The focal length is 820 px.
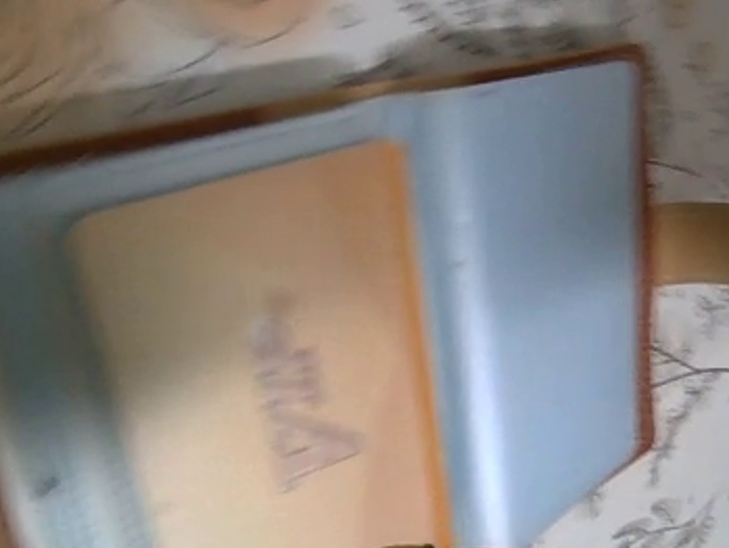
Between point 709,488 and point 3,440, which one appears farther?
point 709,488

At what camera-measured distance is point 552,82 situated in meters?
0.159

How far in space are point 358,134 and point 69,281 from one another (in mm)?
49

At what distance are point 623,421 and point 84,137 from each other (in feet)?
0.452

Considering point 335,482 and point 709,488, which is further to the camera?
point 709,488

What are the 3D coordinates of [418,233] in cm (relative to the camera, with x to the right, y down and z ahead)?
(1.0, -0.7, 14.1)

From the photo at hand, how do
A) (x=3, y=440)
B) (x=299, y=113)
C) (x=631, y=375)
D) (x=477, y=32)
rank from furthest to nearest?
(x=631, y=375)
(x=477, y=32)
(x=299, y=113)
(x=3, y=440)

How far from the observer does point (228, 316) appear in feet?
0.395

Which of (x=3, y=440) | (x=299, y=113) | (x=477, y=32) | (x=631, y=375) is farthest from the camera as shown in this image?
(x=631, y=375)

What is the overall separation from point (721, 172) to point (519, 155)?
97 millimetres

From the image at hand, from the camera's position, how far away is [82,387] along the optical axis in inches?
4.32

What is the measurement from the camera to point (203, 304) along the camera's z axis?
0.386 ft

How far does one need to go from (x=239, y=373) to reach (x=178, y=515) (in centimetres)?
2.2

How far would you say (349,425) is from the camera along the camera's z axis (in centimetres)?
13.7

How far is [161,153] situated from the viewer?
112 mm

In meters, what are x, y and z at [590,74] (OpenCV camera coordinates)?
(0.047, -0.041, 0.165)

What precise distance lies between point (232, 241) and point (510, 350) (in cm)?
6.8

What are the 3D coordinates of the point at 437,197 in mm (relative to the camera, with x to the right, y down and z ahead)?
(13, -13, 143)

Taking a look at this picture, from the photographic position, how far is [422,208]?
0.141 m

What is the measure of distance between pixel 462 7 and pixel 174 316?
0.267 feet

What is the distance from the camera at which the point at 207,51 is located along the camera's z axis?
0.124 metres

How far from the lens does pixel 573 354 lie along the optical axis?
175 mm

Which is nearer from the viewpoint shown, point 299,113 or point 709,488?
point 299,113
